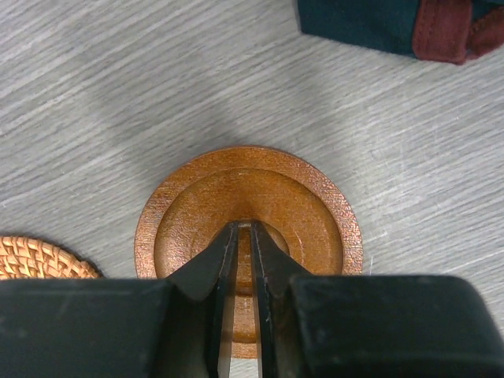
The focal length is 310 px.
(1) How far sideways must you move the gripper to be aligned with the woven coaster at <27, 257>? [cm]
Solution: Left: 11.3 centimetres.
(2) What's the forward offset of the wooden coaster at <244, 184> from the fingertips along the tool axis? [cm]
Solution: Around 1.1 centimetres.
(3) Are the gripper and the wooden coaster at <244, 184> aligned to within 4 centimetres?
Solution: Yes.
